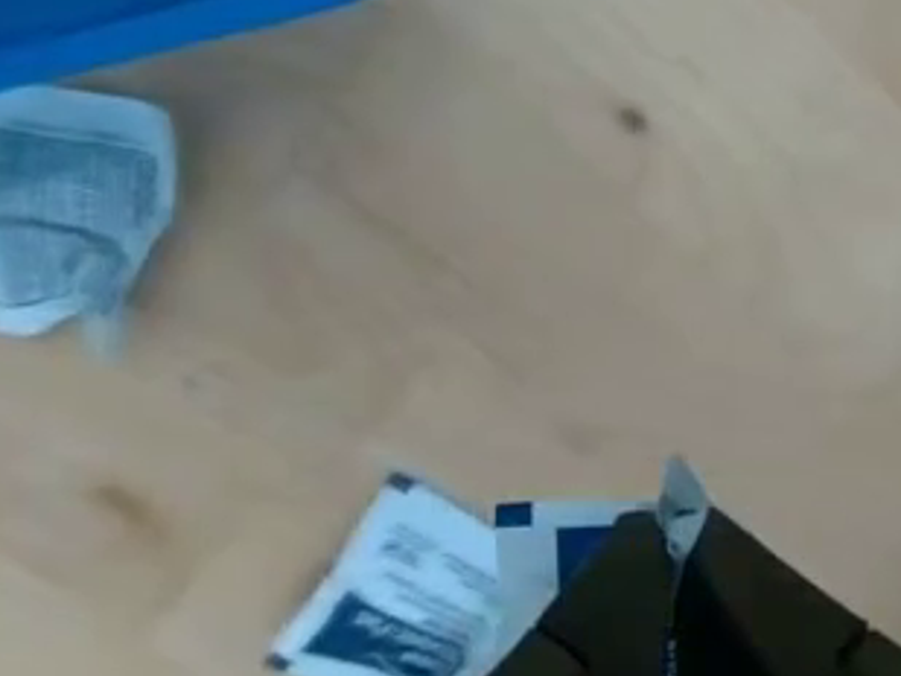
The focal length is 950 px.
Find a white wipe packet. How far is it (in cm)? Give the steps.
Location: (56, 158)
Endpoints: (35, 332), (69, 93)
Size in the image = √((69 − 35)² + (332 − 93)²) = 241 px
Physical size ≈ 4.6 cm
Distance from the camera = focal length × physical size ÷ size in the image = 950 × 4.6 ÷ 241 = 18.1 cm
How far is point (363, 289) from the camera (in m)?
0.186
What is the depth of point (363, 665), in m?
0.209
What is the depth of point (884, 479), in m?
0.199
